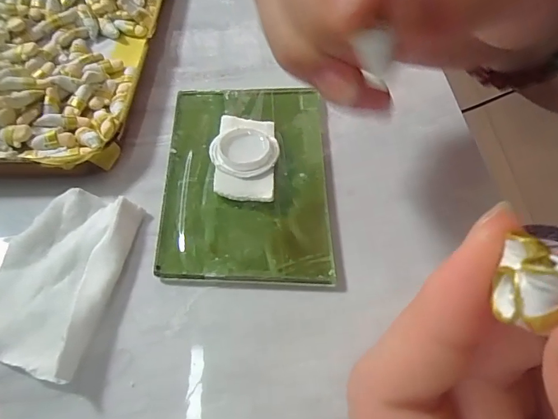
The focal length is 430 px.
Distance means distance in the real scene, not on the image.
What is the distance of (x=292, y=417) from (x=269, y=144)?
104 millimetres

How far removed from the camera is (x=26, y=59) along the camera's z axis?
20.9cm

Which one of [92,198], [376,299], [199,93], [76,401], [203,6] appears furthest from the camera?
[203,6]

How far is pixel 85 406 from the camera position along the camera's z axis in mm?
128

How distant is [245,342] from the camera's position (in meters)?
0.140

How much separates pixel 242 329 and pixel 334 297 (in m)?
0.034

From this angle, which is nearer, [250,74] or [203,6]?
[250,74]

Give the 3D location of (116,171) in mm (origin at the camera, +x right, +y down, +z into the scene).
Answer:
(-70, -17, 183)

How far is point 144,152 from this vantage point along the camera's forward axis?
0.191m

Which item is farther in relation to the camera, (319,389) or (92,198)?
(92,198)

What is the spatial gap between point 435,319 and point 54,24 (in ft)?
0.818

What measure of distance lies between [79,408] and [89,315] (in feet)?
0.090

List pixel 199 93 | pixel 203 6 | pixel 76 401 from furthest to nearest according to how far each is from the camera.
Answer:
1. pixel 203 6
2. pixel 199 93
3. pixel 76 401

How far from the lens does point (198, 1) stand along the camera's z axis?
266 mm

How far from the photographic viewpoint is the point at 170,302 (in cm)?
14.8

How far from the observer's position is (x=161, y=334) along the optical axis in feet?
0.463

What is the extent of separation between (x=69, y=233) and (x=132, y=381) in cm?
6.3

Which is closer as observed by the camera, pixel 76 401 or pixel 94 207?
pixel 76 401

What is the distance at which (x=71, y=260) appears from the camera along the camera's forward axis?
154mm

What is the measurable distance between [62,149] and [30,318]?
7.4 cm

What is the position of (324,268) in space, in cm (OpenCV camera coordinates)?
(1.6, 2.1, 15.1)

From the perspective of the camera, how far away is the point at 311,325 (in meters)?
0.144

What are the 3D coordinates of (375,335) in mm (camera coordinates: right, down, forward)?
(32, 42, 140)
